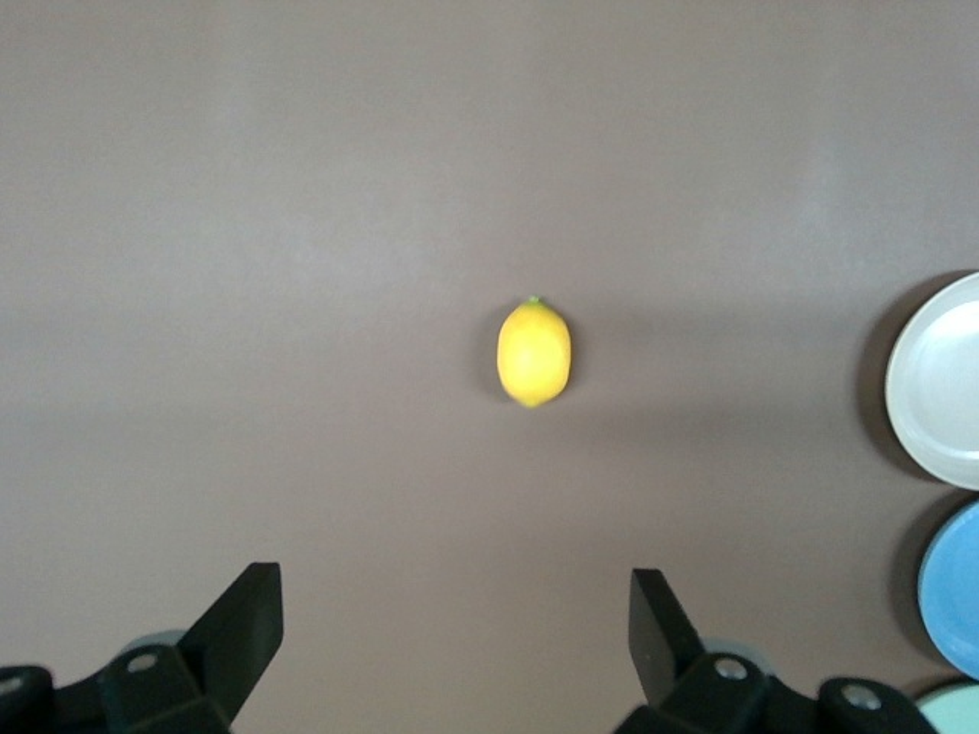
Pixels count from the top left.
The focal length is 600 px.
The lemon sideways from the fingers: how far? Use centimeters.
Right by 4.4 cm

Tool tip moves 80 cm along its heading. Still short of the lemon afterwards? True or false?
False

Compute the up-down displacement of the lemon from the gripper's pointing axis in the end effector's frame. Use centimeters.
Up by 6.1 cm

